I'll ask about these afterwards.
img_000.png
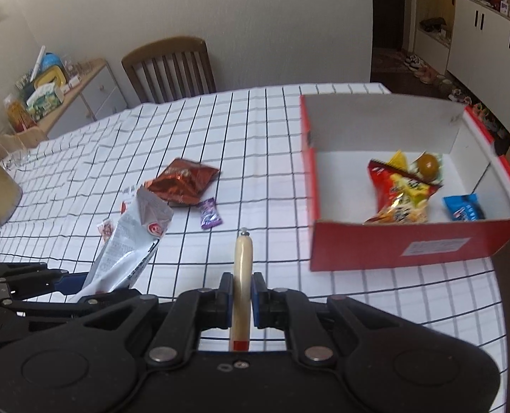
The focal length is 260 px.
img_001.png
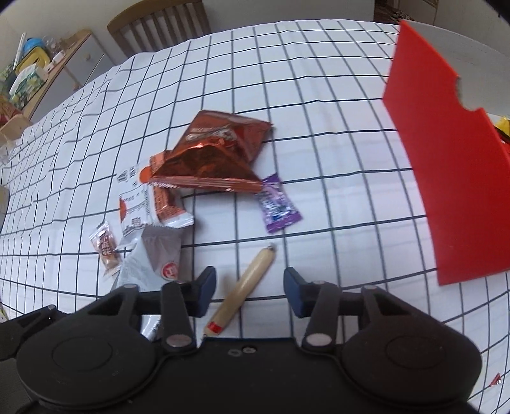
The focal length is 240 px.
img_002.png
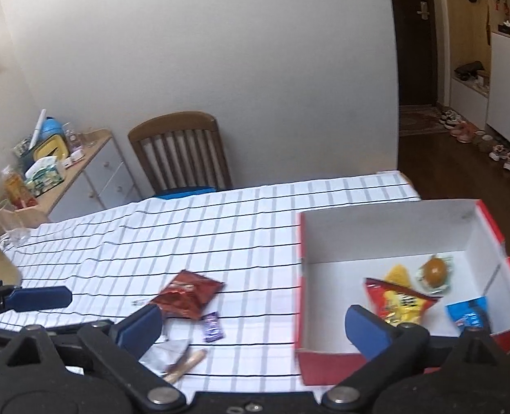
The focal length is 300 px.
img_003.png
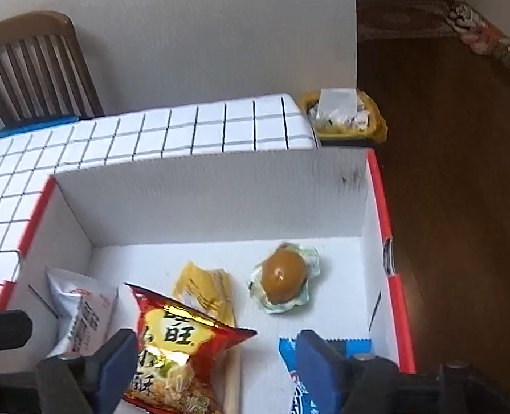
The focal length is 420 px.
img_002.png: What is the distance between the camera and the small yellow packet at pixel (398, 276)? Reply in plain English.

Somewhere near 36.2 centimetres.

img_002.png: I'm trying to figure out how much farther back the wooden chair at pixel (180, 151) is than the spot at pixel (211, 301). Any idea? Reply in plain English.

85.0 centimetres.

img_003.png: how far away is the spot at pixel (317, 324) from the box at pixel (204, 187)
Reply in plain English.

That's roughly 14.9 centimetres.

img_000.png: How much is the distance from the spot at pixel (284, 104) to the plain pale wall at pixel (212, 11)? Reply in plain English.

The distance is about 77.0 centimetres.

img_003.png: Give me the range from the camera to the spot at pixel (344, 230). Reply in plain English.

Its depth is about 38.6 centimetres.

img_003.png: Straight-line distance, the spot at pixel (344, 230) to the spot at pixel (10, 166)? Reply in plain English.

Close to 47.3 centimetres.

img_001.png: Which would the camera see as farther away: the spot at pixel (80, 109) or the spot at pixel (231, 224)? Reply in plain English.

the spot at pixel (80, 109)

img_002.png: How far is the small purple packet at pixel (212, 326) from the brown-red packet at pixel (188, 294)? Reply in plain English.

About 5.9 centimetres, straight-line.

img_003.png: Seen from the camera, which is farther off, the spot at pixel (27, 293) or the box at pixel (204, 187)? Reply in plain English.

The box at pixel (204, 187) sits farther back.

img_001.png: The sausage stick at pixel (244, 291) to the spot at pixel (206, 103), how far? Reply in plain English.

approx 21.4 centimetres

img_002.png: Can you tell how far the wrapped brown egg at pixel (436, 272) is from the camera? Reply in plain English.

Maybe 37.1 centimetres.

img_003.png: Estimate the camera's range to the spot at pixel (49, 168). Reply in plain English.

Approximately 52.5 centimetres.

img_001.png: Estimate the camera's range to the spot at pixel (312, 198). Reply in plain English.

Depth: 19.2 centimetres.

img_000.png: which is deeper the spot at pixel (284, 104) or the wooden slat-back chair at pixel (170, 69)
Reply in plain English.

Probably the wooden slat-back chair at pixel (170, 69).

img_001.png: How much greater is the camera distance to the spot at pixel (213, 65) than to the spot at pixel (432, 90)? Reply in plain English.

It's 16.9 centimetres deeper.

